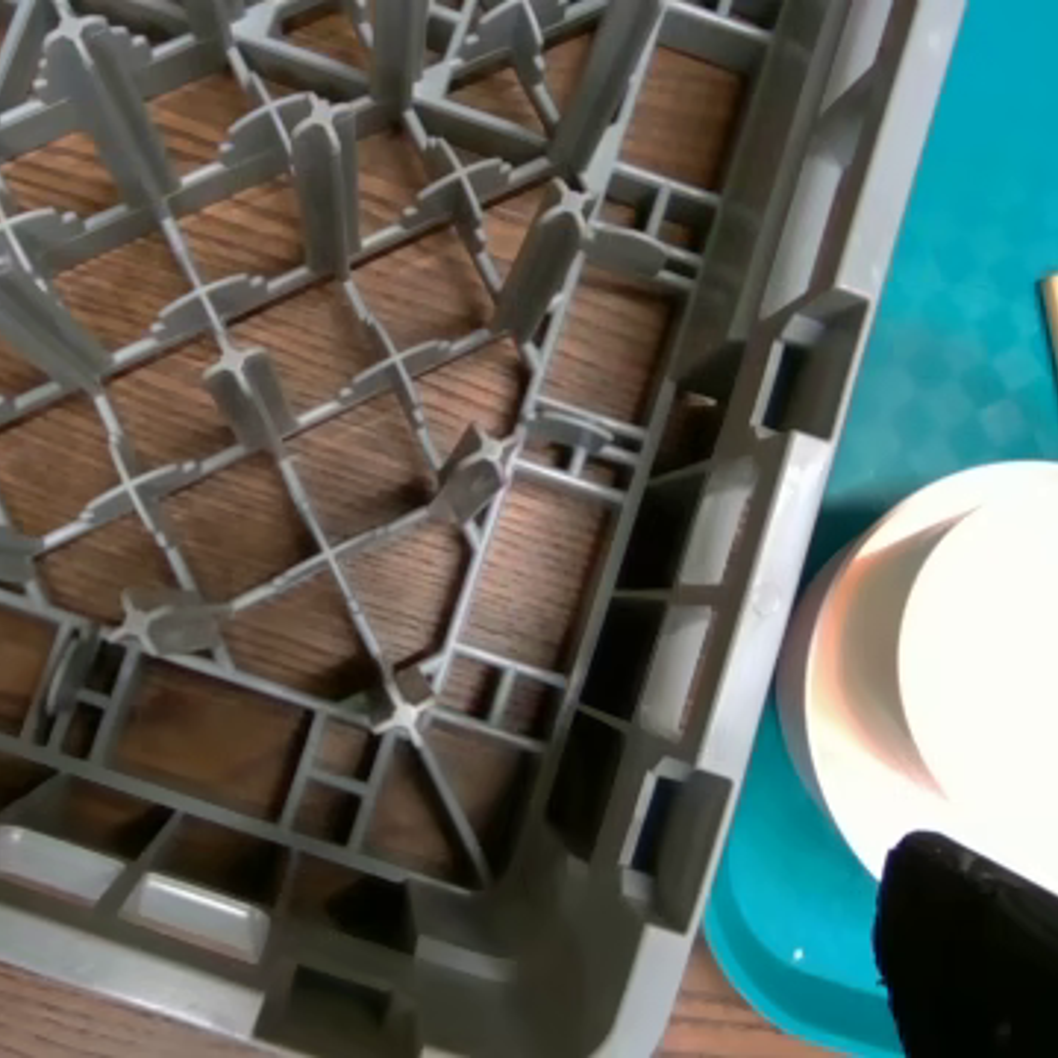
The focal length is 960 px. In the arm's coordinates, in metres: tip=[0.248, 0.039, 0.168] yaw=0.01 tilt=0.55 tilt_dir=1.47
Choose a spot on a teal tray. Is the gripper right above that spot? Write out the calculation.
Teal tray: pixel (1047, 148)
Going straight down, the gripper lands at: (378, 714)
Offset right in the image ≈ 0.204 m
Offset up in the image ≈ 0.172 m
Image right, in the arm's axes = (cos(yaw), sin(yaw)) = (cos(0.01), sin(0.01)) = (1.000, 0.010)
Image up, in the arm's axes = (-sin(yaw), cos(yaw)) = (-0.010, 1.000)
Move = offset right × image right + offset up × image up = 0.204 × (1.000, 0.010) + 0.172 × (-0.010, 1.000) = (0.202, 0.174) m
Goal = tip + move = (0.248, 0.039) + (0.202, 0.174) = (0.450, 0.213) m
Distance to move = √(0.202² + 0.174²) = 0.267 m
Lined up (within 0.02 m)? 0.267 ≥ 0.02, so no
